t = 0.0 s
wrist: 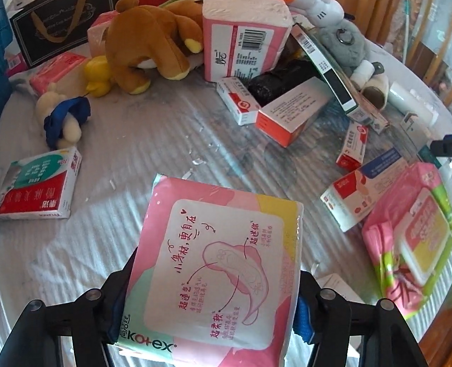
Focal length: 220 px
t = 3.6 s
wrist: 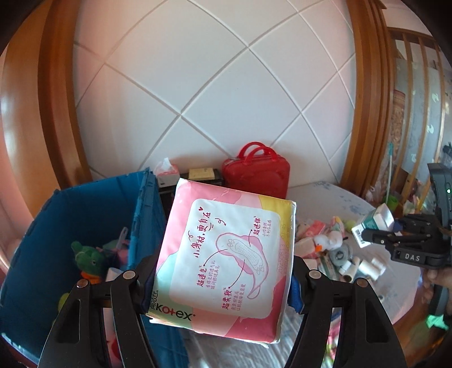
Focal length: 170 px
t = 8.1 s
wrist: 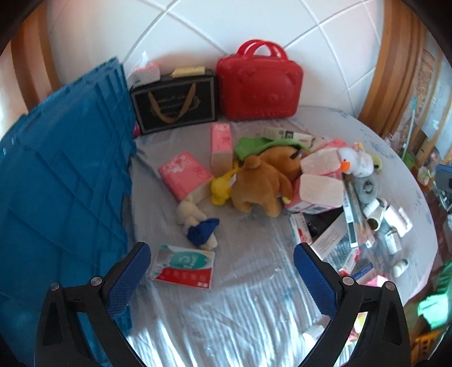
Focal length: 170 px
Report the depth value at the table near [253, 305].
~26 cm

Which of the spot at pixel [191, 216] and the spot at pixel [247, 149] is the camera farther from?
the spot at pixel [247, 149]

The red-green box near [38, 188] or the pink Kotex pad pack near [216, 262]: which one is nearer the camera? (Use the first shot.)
the pink Kotex pad pack

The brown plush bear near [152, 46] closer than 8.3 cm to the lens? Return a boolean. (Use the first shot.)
false

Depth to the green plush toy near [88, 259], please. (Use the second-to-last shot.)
~36 cm

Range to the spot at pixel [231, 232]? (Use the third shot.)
~34 cm

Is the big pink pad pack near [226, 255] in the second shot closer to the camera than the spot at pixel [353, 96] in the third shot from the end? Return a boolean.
true

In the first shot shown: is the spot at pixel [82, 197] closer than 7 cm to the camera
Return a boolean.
false

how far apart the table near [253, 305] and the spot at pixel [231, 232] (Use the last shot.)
~15 cm

